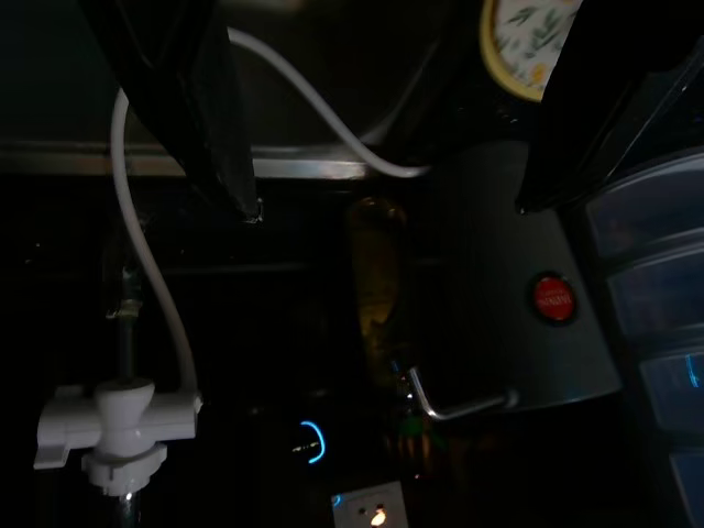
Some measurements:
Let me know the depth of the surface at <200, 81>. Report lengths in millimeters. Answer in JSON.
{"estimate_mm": 70}
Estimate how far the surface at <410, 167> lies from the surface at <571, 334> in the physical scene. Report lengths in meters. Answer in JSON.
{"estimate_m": 0.217}
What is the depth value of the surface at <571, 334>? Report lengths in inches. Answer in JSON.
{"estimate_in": 14.2}
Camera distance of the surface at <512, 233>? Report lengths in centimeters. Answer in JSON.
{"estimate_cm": 39.5}
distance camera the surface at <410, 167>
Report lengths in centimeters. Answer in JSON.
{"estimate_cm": 45.7}
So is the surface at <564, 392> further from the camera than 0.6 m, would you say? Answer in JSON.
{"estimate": false}
